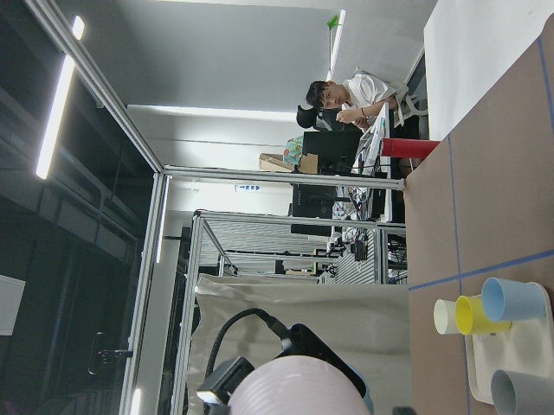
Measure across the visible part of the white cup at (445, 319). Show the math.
Actual size ~ 7.2 cm
Endpoints: (443, 300), (447, 334)
Size in pixels = sqrt((447 - 443)**2 + (334 - 300)**2) = 34 px
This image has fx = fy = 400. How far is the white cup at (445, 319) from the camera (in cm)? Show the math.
Depth = focal length * actual size / size in pixels = 400 * 7.2 / 34 = 84.7 cm
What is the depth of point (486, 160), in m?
0.914
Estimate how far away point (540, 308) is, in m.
0.668
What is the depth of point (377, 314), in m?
1.942
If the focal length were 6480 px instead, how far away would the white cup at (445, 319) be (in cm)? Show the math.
Depth = focal length * actual size / size in pixels = 6480 * 7.2 / 34 = 1372.2 cm
